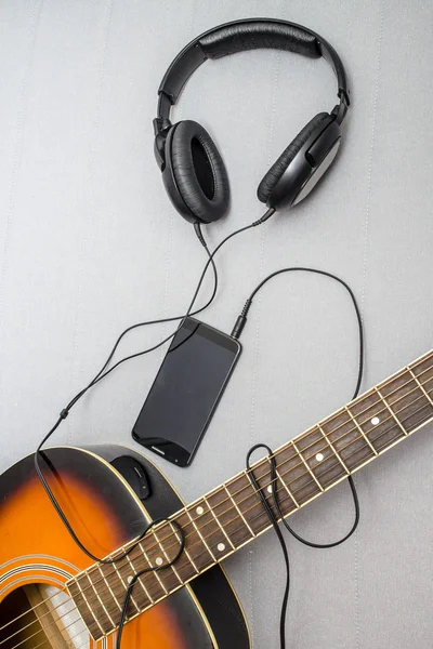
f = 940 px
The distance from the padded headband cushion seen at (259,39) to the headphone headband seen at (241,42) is 0.018 meters.
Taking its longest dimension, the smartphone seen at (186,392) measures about 0.138 meters.
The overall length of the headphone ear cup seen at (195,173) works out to 0.100 meters.
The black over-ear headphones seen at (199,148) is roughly 0.178 meters across.
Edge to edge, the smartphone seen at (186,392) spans 0.066 meters.
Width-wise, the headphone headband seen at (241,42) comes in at 0.160 meters.
